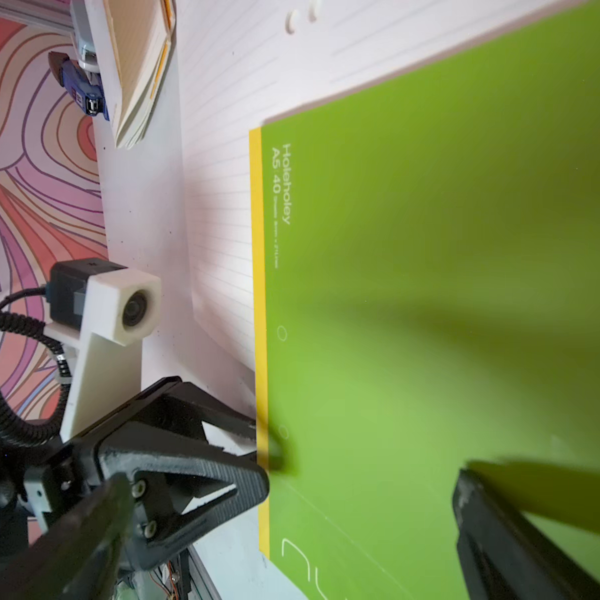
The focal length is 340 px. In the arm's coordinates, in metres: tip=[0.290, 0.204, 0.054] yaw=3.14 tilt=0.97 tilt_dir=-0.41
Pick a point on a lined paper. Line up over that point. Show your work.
Lined paper: at (254, 71)
Spot straight below the gripper: (391, 444)
Offset right in the image ≈ -0.085 m
Offset up in the image ≈ 0.145 m
Image right, in the arm's axes = (cos(yaw), sin(yaw)) = (cos(3.14), sin(3.14)) = (-1.000, 0.002)
Image up, in the arm's axes = (-sin(yaw), cos(yaw)) = (-0.002, -1.000)
Move = offset right × image right + offset up × image up = -0.085 × (-1.000, 0.002) + 0.145 × (-0.002, -1.000) = (0.085, -0.145) m
Goal = tip + move = (0.290, 0.204) + (0.085, -0.145) = (0.375, 0.059) m
Distance to move = √(0.085² + (-0.145)²) = 0.168 m
Lined up before the move (within 0.02 m)? 0.168 ≥ 0.02, so no
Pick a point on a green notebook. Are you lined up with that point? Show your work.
Green notebook: at (524, 219)
Spot straight below the gripper: (391, 444)
Offset right in the image ≈ 0.037 m
Offset up in the image ≈ 0.070 m
Image right, in the arm's axes = (cos(yaw), sin(yaw)) = (cos(3.14), sin(3.14)) = (-1.000, 0.002)
Image up, in the arm's axes = (-sin(yaw), cos(yaw)) = (-0.002, -1.000)
Move = offset right × image right + offset up × image up = 0.037 × (-1.000, 0.002) + 0.070 × (-0.002, -1.000) = (-0.037, -0.070) m
Goal = tip + move = (0.290, 0.204) + (-0.037, -0.070) = (0.253, 0.134) m
Distance to move = √((-0.037)² + (-0.070)²) = 0.079 m
Lined up (within 0.02 m)? 0.079 ≥ 0.02, so no
